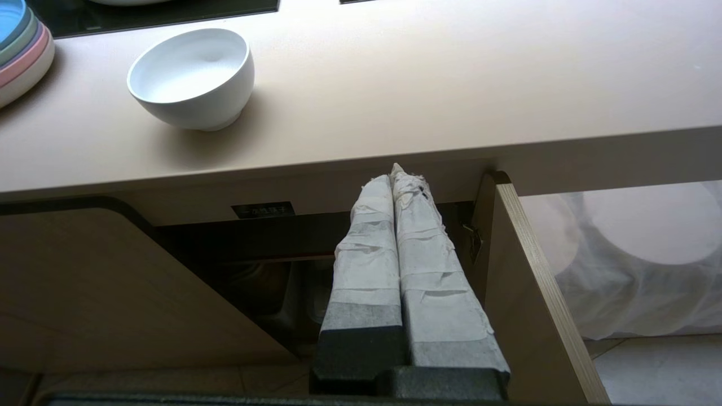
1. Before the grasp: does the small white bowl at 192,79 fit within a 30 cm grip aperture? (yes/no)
yes
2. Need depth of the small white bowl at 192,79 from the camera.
38.8 cm
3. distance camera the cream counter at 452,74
38.3 cm
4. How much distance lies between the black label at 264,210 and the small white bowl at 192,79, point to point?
16.1 cm
